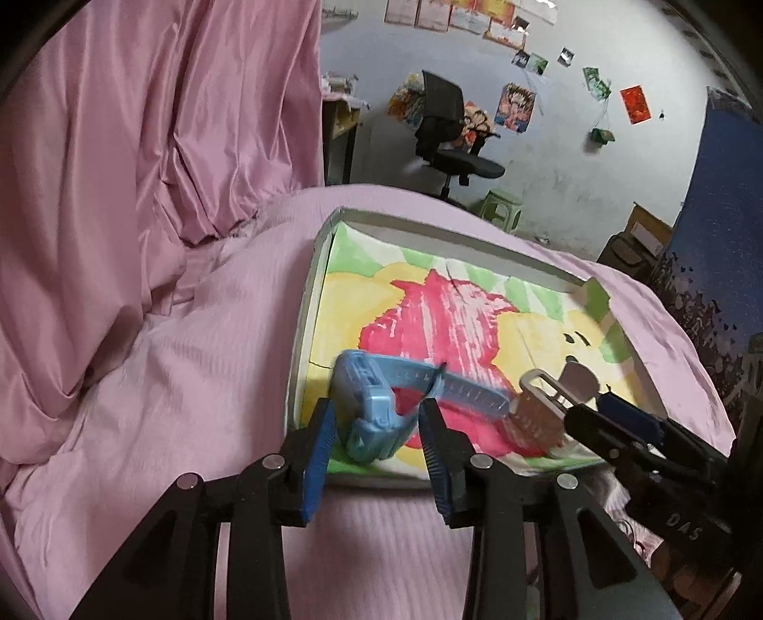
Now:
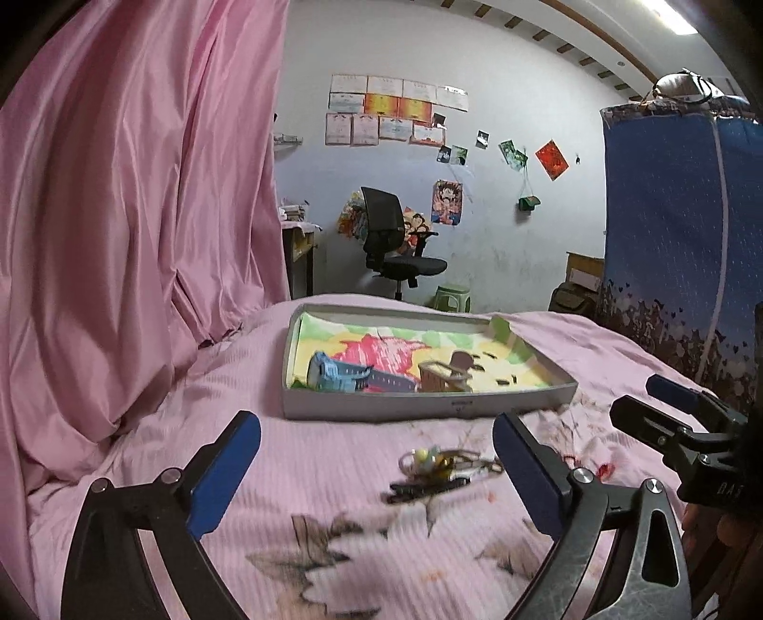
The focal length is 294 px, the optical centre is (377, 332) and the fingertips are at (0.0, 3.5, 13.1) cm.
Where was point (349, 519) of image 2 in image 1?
out of view
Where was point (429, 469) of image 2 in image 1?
out of view
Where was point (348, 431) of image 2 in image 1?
[403, 532]
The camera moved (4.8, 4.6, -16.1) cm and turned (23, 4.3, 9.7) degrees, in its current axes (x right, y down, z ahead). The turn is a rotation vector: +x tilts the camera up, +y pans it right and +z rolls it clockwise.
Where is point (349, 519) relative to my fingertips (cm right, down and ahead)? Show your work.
Match in image 1: out of view, so can't triangulate
Depth ~ 13.3 cm
Right of the camera ~ -1.5 cm
Down from the camera ~ 10.0 cm
From the fingertips = (right, down, depth) - fingertips = (-1.5, 10.0, 13.3) - (0.0, 3.5, 13.1) = (-1.5, 6.5, 0.2) cm
Between the fingers? no
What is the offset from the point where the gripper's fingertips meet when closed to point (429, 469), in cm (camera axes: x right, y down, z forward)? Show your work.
Match in image 1: out of view, so can't triangulate
Depth ~ 17.9 cm
Right of the camera ~ 3.5 cm
Down from the camera ~ 9.1 cm
From the fingertips = (right, down, depth) - fingertips = (3.5, 9.1, 17.9) - (0.0, 3.5, 13.1) = (3.5, 5.6, 4.8) cm
Between the fingers? no
